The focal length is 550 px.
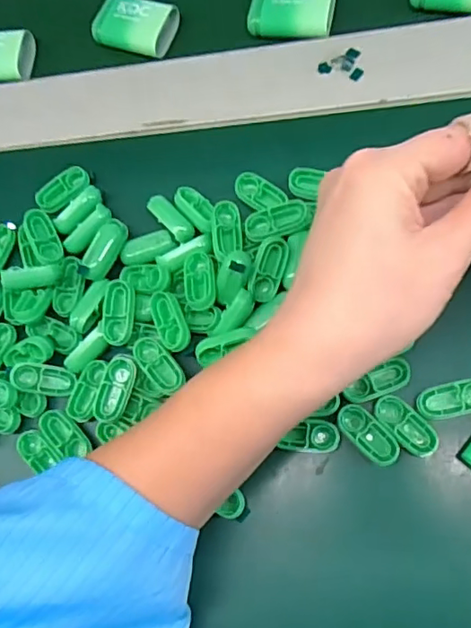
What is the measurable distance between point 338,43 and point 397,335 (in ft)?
0.706

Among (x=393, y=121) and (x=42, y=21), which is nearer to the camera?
(x=393, y=121)

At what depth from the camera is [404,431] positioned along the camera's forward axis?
25.9 cm

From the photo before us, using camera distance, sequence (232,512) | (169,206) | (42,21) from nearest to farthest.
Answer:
(232,512) → (169,206) → (42,21)

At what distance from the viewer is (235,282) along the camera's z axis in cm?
28.0

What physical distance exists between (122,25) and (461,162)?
0.253 metres

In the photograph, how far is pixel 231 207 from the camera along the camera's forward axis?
0.976ft

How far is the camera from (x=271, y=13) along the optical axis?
340mm

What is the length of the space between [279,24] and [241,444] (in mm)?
264

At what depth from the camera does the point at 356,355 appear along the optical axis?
0.196 meters

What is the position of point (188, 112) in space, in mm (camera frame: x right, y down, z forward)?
(-29, -124, 344)

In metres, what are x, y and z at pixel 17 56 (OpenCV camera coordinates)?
(-0.145, -0.171, 0.374)

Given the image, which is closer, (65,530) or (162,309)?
(65,530)

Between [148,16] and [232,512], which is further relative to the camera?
[148,16]

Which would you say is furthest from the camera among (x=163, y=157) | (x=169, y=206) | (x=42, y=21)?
(x=42, y=21)

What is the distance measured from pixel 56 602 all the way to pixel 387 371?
175 millimetres

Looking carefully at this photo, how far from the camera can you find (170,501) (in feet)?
0.676

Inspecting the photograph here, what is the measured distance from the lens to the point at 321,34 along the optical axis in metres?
0.336

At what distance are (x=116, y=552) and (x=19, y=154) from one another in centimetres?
26.8

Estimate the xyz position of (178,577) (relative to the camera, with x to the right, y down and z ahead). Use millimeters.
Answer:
(-24, 110, 223)

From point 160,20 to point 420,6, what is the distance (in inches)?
6.27

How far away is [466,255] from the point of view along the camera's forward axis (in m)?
0.202

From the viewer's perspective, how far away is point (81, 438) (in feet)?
0.949
